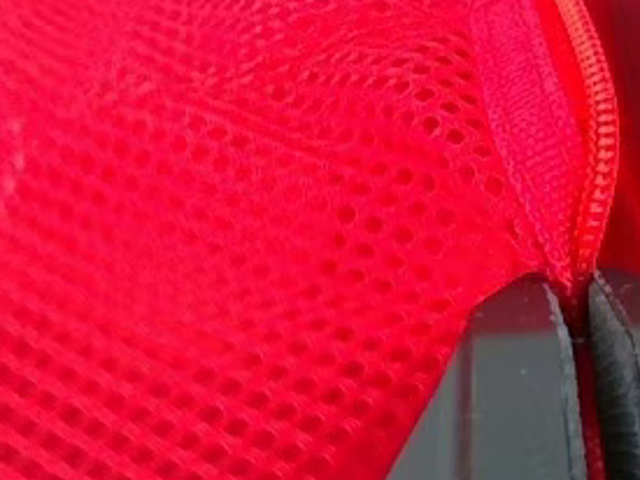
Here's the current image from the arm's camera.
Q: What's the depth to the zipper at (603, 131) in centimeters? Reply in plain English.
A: Approximately 9.8 cm.
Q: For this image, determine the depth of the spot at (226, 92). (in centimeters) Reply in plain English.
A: That's 14.0 cm.
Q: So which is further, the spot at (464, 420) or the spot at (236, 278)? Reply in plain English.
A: The farther one is the spot at (236, 278).
